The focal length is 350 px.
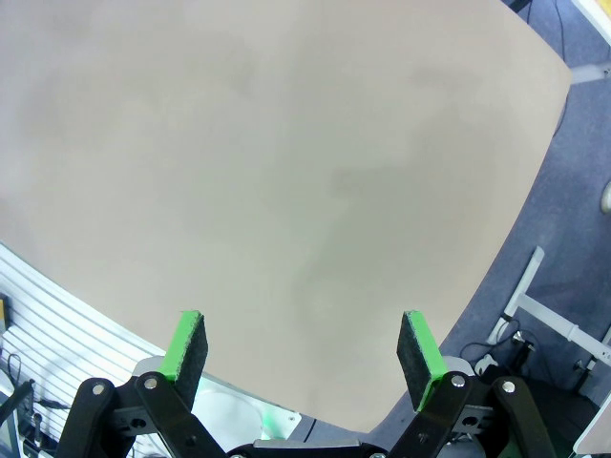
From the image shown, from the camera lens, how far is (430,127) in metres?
0.348

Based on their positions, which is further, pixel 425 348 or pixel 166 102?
pixel 166 102

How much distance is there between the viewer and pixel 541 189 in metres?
1.154

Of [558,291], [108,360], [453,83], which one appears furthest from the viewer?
[558,291]

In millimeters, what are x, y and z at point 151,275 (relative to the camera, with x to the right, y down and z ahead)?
(-171, 43, 354)

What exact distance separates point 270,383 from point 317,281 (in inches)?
5.47

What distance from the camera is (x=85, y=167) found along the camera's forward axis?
1.075 ft

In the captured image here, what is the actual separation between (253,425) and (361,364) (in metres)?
0.244

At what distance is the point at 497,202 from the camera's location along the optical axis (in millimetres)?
370

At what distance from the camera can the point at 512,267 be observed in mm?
1214

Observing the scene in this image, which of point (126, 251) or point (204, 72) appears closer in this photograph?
point (204, 72)

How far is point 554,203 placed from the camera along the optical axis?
3.846 ft

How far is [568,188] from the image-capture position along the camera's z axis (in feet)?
3.818

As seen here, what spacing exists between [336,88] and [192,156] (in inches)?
6.46

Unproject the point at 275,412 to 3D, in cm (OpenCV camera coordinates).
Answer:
(-5.0, 28.9, 51.5)

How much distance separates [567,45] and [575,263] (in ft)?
3.505

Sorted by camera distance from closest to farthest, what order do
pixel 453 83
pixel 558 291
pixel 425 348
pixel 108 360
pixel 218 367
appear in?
pixel 425 348
pixel 453 83
pixel 218 367
pixel 108 360
pixel 558 291

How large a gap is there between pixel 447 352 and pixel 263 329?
1.158 meters

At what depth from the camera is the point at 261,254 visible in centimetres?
35.9

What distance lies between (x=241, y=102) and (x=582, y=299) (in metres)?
1.786

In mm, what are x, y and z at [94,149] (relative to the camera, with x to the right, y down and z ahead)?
(-235, -96, 325)

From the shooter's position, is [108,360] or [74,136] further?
[108,360]

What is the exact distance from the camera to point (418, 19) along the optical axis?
325 millimetres
